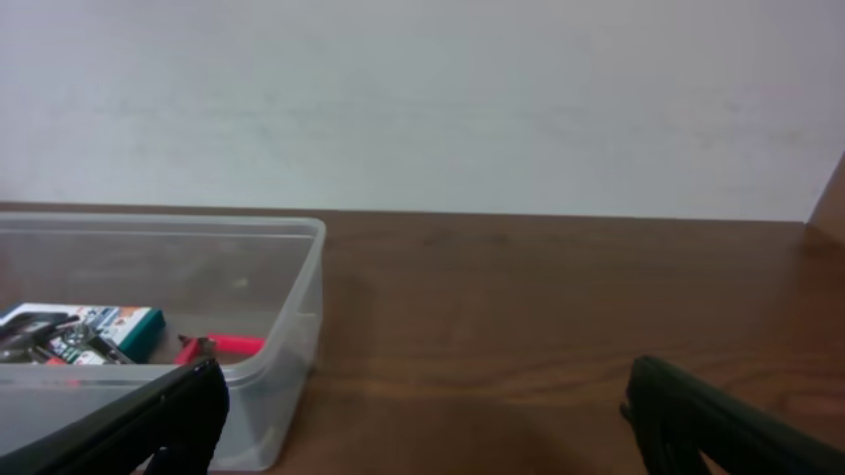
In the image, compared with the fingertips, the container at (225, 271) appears higher.
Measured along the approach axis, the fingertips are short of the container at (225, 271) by 11.1 inches.
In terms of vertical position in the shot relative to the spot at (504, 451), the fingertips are further up.
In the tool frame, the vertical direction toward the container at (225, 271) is down.
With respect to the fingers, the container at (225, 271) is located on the left.
